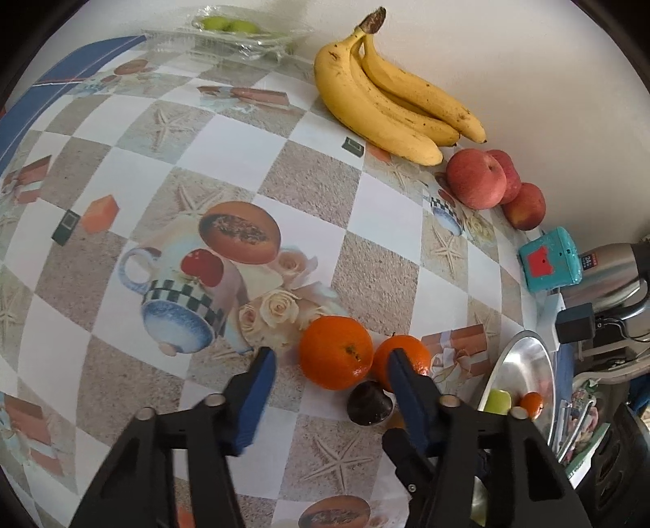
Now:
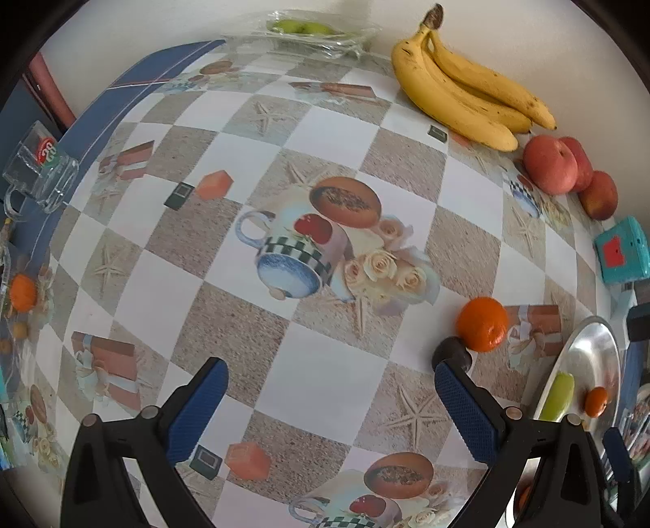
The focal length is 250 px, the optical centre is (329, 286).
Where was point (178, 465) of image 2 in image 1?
out of view
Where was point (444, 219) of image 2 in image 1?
[354, 247]
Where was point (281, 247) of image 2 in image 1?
[167, 292]
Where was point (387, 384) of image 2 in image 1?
[301, 436]
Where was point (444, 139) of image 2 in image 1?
[360, 153]
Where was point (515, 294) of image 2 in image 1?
[436, 322]
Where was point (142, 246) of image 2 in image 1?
[33, 289]
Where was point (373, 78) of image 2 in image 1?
[291, 83]
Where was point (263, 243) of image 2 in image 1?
[148, 288]
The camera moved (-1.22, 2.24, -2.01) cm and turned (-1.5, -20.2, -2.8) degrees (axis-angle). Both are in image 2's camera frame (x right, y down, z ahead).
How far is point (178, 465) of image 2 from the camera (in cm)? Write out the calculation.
In image 1: out of view, so can't triangulate
Depth by eye: about 12.0 cm
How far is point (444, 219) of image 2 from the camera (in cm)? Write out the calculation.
In image 1: (354, 247)
Lens distortion: too large to triangulate
Depth by eye: about 17.3 cm
